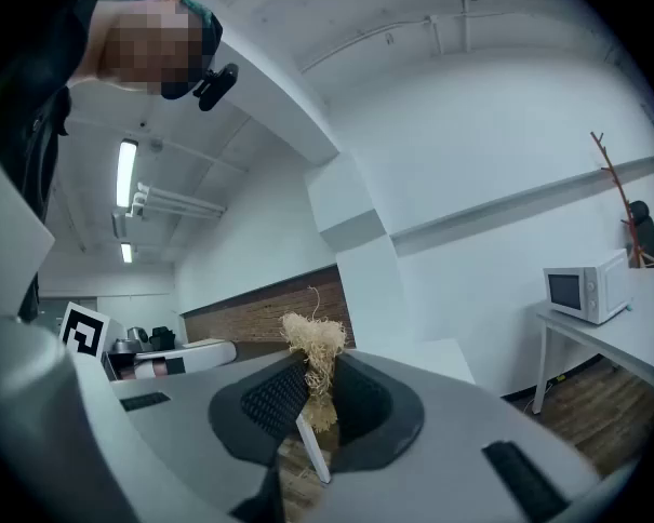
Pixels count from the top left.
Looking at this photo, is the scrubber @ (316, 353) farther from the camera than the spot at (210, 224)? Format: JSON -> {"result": false}
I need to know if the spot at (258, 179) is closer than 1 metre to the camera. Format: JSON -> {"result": false}
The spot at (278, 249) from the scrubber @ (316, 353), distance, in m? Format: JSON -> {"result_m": 1.49}
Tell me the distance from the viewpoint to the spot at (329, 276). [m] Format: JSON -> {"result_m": 1.37}
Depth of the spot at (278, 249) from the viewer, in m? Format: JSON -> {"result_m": 1.50}
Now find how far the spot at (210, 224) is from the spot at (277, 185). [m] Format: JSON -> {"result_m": 1.61}
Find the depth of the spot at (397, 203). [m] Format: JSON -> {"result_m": 0.97}
